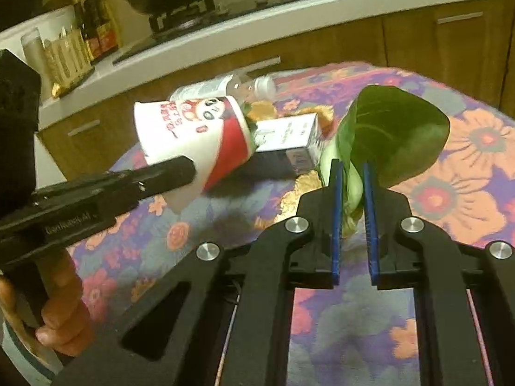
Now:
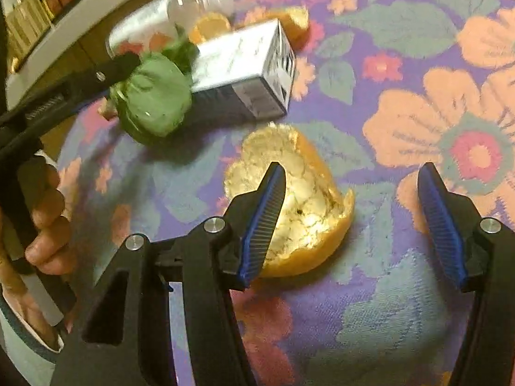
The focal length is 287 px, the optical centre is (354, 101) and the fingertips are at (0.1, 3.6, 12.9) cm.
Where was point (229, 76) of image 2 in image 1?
[283, 145]
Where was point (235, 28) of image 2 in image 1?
[283, 114]
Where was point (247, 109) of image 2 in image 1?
[292, 167]
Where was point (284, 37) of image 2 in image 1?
[318, 125]
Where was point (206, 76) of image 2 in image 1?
[264, 143]
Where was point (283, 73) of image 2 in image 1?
[317, 148]
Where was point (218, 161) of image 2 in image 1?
[267, 201]
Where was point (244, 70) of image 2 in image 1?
[294, 142]
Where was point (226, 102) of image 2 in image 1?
[278, 161]
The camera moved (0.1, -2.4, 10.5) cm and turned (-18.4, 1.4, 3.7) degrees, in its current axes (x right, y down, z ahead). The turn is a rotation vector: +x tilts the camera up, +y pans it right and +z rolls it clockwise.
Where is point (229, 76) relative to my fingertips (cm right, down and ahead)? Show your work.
Match in image 1: (283, 145)
Lens distortion: too large to triangulate
Depth by eye ≈ 15.9 cm
Right of the camera ≈ -7.4 cm
Down from the camera ≈ -1.5 cm
From the fingertips = (right, down, depth) - fingertips = (-7.4, -1.5, 15.9) - (0.1, 3.6, 12.9) = (-7.5, -5.1, 3.0) cm
Between the fingers? no
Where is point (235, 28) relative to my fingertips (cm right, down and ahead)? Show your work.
Match in image 1: (283, 114)
Lens distortion: too large to triangulate
Depth by eye ≈ 28.1 cm
Right of the camera ≈ -12.7 cm
Down from the camera ≈ -7.8 cm
From the fingertips = (right, down, depth) - fingertips = (-12.7, -7.8, 28.1) - (0.1, 3.6, 12.9) = (-12.8, -11.4, 15.2) cm
Between the fingers? no
